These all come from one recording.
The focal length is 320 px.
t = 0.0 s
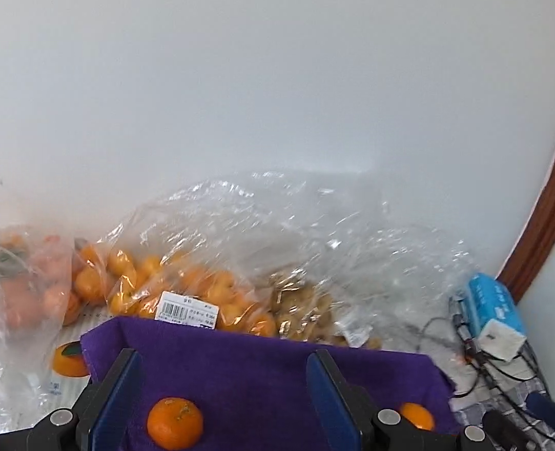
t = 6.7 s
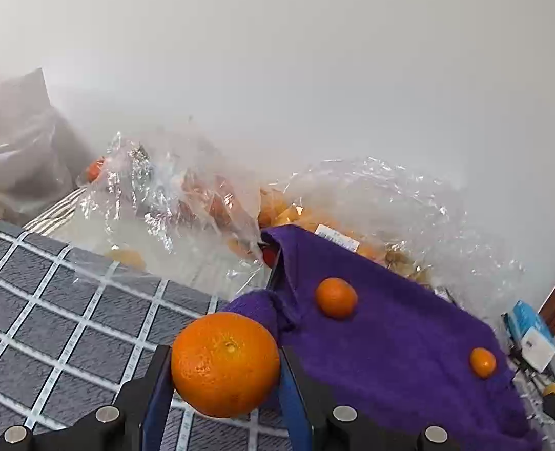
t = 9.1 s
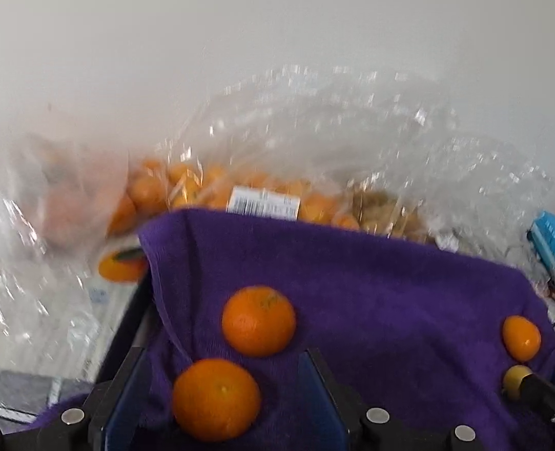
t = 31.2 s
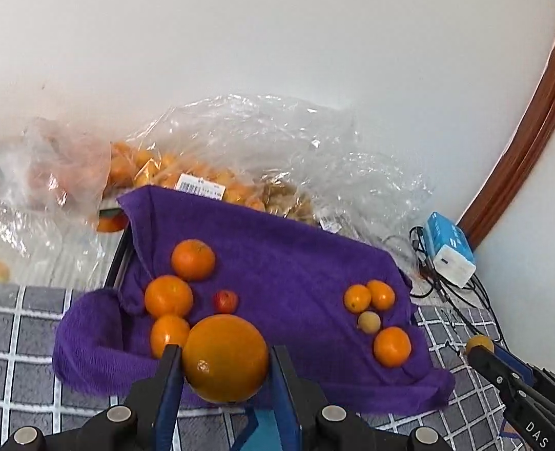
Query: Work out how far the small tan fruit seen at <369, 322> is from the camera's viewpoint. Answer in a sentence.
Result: The picture puts the small tan fruit seen at <369, 322> at a depth of 32.2 centimetres.
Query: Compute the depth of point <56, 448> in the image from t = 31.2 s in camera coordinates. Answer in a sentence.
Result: In camera coordinates, point <56, 448> in the image from t = 31.2 s has a depth of 4.9 centimetres.
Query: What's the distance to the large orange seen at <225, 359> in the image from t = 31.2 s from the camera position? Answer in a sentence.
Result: Seen from the camera, the large orange seen at <225, 359> in the image from t = 31.2 s lies at a depth of 10.0 centimetres.
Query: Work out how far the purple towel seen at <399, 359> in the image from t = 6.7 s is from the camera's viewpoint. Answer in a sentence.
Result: The picture puts the purple towel seen at <399, 359> in the image from t = 6.7 s at a depth of 27.3 centimetres.
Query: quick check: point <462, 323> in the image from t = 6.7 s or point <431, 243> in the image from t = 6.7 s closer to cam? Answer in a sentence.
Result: Looking at point <462, 323> in the image from t = 6.7 s and point <431, 243> in the image from t = 6.7 s, the camera sits closer to point <462, 323> in the image from t = 6.7 s.
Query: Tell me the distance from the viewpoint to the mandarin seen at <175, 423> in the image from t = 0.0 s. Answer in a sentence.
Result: Along the camera's viewing axis, the mandarin seen at <175, 423> in the image from t = 0.0 s is 17.5 centimetres out.
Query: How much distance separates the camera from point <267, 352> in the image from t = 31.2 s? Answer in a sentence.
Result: By my estimate, point <267, 352> in the image from t = 31.2 s is 11.3 centimetres from the camera.
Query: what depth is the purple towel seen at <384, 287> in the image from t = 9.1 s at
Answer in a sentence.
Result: Seen from the camera, the purple towel seen at <384, 287> in the image from t = 9.1 s lies at a depth of 23.2 centimetres.
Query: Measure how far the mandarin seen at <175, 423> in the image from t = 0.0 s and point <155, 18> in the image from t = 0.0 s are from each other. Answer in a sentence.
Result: In the real scene, the mandarin seen at <175, 423> in the image from t = 0.0 s and point <155, 18> in the image from t = 0.0 s are separated by 34.6 centimetres, point to point.
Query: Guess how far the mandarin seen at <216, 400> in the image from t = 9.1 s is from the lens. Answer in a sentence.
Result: The mandarin seen at <216, 400> in the image from t = 9.1 s lies at roughly 11.4 centimetres from the camera.
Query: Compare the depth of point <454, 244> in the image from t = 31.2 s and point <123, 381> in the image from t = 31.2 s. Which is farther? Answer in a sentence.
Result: Seen from the camera, of point <454, 244> in the image from t = 31.2 s and point <123, 381> in the image from t = 31.2 s the further one is point <454, 244> in the image from t = 31.2 s.
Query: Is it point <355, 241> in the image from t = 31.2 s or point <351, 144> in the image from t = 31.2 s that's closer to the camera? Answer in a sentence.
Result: Of point <355, 241> in the image from t = 31.2 s and point <351, 144> in the image from t = 31.2 s, the one in front from the camera's view is point <355, 241> in the image from t = 31.2 s.
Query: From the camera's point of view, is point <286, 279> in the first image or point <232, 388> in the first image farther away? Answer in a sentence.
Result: Of point <232, 388> in the first image and point <286, 279> in the first image, the one sitting further away is point <286, 279> in the first image.
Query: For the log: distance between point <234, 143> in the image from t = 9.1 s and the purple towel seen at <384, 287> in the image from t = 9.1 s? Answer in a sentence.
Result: Measured point to point, point <234, 143> in the image from t = 9.1 s and the purple towel seen at <384, 287> in the image from t = 9.1 s are 17.3 centimetres apart.
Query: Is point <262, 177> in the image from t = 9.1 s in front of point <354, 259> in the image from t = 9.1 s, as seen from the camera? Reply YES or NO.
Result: NO
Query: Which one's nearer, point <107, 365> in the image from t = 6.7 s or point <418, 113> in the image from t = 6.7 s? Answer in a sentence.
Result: When point <107, 365> in the image from t = 6.7 s and point <418, 113> in the image from t = 6.7 s are compared by distance to the camera, the closer is point <107, 365> in the image from t = 6.7 s.
